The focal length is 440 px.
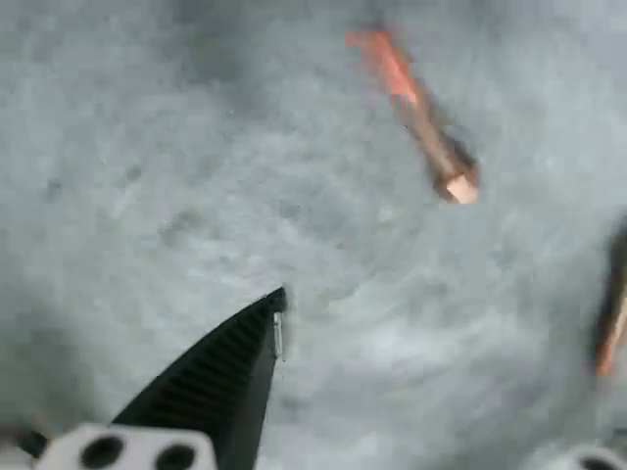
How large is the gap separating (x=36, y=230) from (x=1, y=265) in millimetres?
21

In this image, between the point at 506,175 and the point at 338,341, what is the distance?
0.100 meters

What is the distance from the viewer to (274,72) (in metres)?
0.160

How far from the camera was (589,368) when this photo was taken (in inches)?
8.43

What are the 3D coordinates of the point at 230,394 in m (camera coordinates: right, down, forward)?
(-0.017, 0.033, 0.092)

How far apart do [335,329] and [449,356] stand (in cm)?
5.6

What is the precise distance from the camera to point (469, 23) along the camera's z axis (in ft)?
0.541

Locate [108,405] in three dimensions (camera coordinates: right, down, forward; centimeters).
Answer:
(-8.9, 7.4, 19.2)

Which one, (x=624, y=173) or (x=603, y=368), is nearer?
(x=624, y=173)

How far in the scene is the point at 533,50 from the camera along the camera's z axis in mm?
171

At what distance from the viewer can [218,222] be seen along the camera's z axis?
173 millimetres

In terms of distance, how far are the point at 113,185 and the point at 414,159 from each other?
0.381 ft

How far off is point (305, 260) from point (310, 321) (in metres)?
0.028

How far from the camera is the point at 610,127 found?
18.3cm

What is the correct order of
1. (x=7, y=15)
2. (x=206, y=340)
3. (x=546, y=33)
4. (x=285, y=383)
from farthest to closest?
(x=285, y=383) > (x=546, y=33) > (x=7, y=15) > (x=206, y=340)

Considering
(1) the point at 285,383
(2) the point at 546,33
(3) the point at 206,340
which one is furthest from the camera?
(1) the point at 285,383

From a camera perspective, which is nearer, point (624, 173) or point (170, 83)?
point (170, 83)

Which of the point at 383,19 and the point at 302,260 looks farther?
the point at 302,260

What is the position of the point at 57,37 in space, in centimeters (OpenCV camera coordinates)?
(-8.6, -6.7, 14.9)

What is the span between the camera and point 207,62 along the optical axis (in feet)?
0.512

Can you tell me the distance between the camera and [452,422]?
21.3 centimetres

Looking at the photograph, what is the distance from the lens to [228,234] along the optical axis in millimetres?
175

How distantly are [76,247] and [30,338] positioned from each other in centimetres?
4.5
